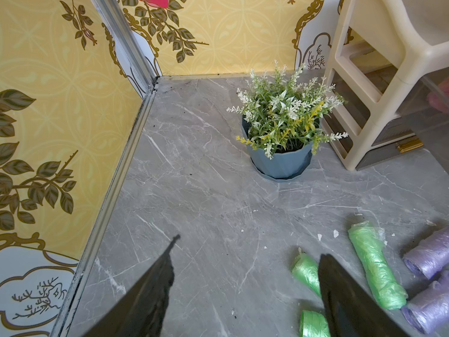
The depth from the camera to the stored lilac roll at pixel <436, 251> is thirty centimetres.
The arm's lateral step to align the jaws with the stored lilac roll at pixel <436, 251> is twenty-nine centimetres right.
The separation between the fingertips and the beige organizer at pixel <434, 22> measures thirty-seven centimetres.
